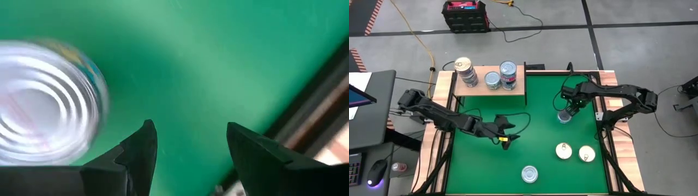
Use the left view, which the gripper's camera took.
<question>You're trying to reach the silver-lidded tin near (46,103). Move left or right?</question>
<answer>left</answer>
